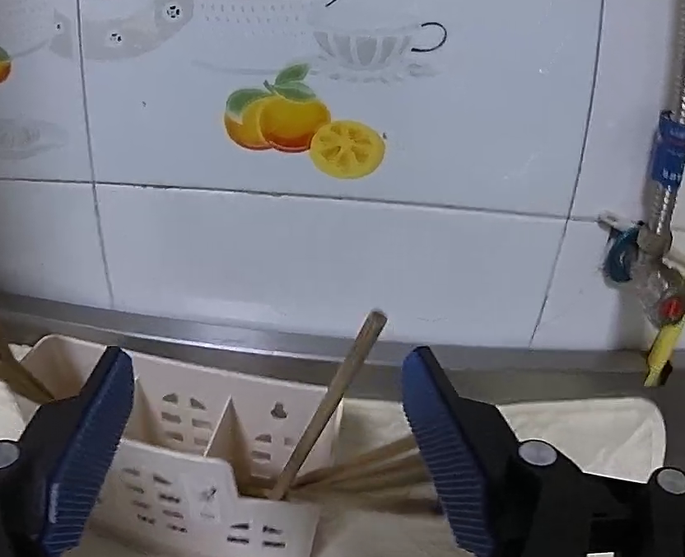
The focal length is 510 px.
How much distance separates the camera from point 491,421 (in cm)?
9.3

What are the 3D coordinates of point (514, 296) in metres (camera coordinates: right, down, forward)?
(0.127, 0.015, 0.357)

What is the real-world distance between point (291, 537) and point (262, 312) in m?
0.165

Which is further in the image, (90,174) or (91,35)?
(90,174)

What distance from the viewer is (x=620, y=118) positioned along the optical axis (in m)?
0.285

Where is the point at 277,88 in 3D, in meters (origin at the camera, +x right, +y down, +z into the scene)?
(-0.037, -0.113, 0.287)

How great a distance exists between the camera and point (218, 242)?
344 millimetres

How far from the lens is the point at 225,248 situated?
34.6cm

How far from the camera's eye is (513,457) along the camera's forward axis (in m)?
0.081

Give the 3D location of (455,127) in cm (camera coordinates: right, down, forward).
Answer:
(7.1, -9.0, 29.6)

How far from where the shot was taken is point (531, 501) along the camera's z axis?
0.073 metres

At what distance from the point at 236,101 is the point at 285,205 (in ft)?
0.245

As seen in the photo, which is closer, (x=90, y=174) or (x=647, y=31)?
(x=647, y=31)

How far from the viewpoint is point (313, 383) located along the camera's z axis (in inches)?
14.47

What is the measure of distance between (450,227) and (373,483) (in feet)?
0.592

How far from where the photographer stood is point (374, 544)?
0.344 m

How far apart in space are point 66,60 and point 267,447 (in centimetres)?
28.9

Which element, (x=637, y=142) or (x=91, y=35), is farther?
(x=637, y=142)

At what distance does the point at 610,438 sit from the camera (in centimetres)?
37.1

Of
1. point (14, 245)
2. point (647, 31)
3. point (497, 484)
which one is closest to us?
point (497, 484)

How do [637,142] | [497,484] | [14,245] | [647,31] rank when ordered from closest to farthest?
1. [497,484]
2. [647,31]
3. [637,142]
4. [14,245]

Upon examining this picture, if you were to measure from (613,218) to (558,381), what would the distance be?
129 millimetres

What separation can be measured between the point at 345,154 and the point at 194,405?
18.5cm
